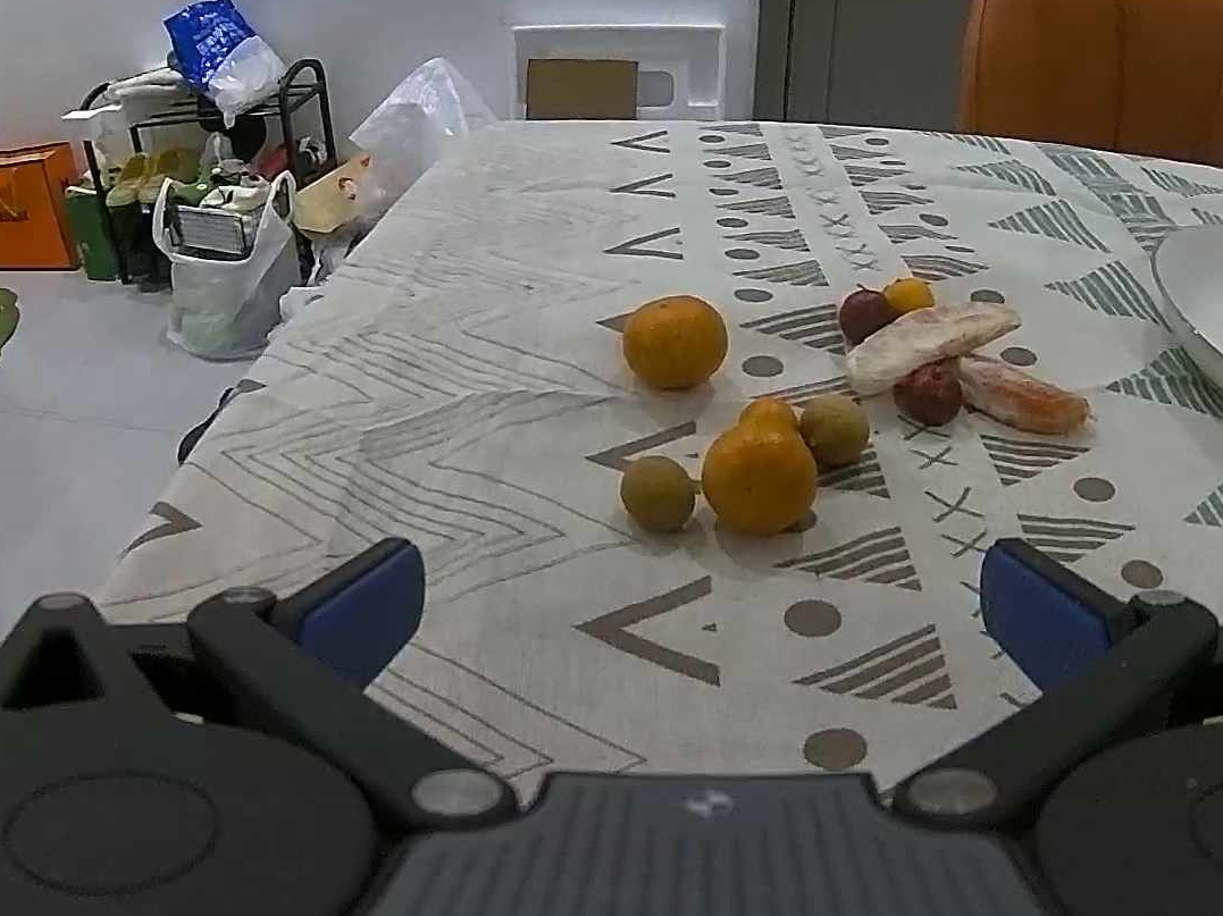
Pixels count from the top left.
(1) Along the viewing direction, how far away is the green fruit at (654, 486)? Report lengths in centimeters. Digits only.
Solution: 29.2
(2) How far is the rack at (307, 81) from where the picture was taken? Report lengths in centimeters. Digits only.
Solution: 178.7
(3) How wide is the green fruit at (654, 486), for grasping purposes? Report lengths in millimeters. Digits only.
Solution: 26
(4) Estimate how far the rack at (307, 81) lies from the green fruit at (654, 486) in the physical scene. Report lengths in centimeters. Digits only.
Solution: 189.1
